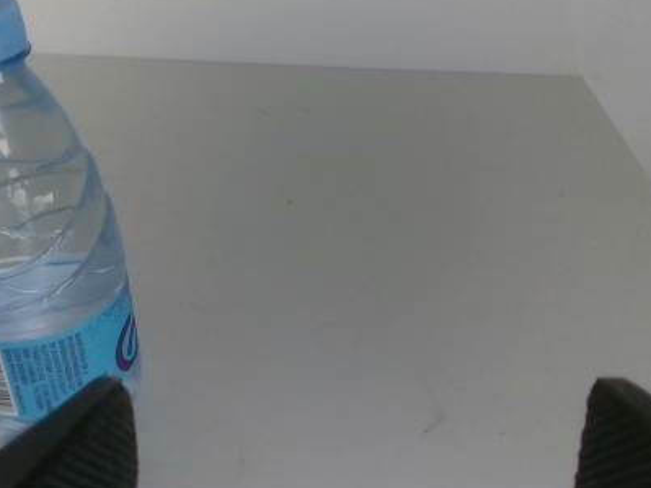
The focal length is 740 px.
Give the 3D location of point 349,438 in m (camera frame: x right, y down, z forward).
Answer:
(0.010, 0.076, 0.292)

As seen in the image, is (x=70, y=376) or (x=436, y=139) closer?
(x=70, y=376)

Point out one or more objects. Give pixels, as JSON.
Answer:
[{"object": "water bottle", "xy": [22, 216]}]

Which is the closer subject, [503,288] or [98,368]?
[98,368]

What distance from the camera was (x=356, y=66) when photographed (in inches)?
23.96

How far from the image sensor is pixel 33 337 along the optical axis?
245 millimetres

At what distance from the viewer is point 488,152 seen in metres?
0.490

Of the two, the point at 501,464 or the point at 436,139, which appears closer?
the point at 501,464

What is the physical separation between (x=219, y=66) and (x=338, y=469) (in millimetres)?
397

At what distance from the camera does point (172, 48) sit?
604 mm

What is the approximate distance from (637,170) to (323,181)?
20.3 cm

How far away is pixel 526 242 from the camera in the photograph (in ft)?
1.337

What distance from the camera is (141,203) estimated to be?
1.395 feet

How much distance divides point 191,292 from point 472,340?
13.6cm

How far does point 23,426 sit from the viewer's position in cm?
27.4

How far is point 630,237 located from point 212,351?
0.241 meters

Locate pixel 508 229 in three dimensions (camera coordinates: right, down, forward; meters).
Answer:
(0.103, -0.008, 0.417)

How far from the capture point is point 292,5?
580 millimetres
